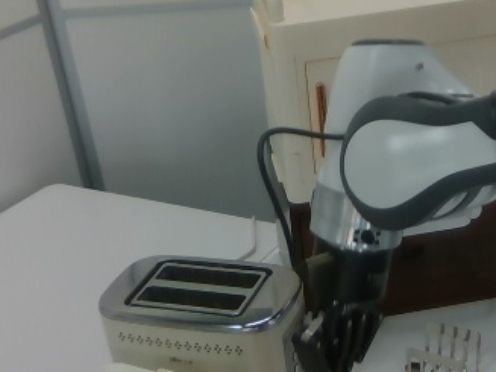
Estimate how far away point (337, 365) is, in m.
0.902
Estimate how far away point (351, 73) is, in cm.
78.9
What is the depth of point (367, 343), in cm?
93.9
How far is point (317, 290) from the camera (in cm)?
86.6
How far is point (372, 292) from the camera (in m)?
0.860
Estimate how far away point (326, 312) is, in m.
0.862
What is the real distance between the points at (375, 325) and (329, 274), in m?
0.112
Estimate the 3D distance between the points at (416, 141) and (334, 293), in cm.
22.1
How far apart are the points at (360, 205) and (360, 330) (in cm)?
21.8
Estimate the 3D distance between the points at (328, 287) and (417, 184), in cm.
20.3
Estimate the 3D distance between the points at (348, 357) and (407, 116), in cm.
30.7
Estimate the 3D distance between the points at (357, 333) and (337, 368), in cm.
3.9
